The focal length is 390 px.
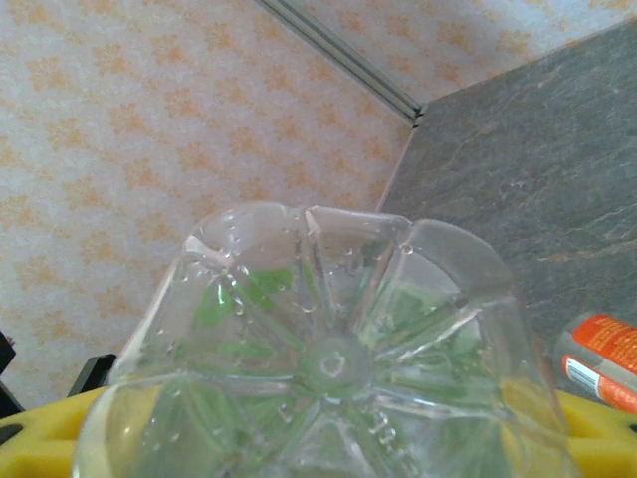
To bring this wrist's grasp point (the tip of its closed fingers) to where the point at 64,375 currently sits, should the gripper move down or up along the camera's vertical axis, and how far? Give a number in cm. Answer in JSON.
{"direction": "down", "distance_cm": 19.3}

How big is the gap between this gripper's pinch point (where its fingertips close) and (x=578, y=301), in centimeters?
35.8

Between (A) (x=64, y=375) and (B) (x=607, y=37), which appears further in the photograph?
(A) (x=64, y=375)

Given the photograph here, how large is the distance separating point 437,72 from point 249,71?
13.83 inches

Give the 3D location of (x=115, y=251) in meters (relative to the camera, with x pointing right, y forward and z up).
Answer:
(-0.348, 0.652, -0.026)

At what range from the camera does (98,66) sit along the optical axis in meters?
0.62

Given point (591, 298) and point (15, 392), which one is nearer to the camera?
point (591, 298)

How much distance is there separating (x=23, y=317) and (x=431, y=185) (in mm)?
681

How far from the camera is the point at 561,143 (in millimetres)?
460

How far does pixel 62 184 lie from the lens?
61.3 centimetres

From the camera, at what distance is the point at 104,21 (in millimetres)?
625

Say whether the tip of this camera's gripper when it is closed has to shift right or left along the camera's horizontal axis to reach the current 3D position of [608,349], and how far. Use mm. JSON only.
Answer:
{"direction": "right", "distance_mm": 197}

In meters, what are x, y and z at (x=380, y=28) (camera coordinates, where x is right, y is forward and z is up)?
(0.103, 0.687, 0.368)

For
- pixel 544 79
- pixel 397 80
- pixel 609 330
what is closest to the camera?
pixel 609 330

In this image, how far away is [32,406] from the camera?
0.57 m

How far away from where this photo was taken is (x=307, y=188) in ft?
2.59

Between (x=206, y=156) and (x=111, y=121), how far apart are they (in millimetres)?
159

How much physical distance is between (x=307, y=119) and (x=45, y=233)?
496 millimetres

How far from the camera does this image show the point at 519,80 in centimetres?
58.3

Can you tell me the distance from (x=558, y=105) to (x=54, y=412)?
584mm

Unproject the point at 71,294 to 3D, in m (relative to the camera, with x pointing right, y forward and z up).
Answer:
(-0.409, 0.627, -0.095)

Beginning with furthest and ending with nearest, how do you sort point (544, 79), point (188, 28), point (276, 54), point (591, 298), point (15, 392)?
1. point (276, 54)
2. point (188, 28)
3. point (15, 392)
4. point (544, 79)
5. point (591, 298)

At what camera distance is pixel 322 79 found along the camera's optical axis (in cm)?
78.5

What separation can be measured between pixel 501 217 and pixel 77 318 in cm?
66.2

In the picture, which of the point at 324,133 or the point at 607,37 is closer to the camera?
the point at 607,37

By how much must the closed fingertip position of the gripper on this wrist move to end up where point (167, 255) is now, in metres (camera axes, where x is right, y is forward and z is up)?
(-0.275, 0.594, 0.000)

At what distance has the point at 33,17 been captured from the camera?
1.926ft
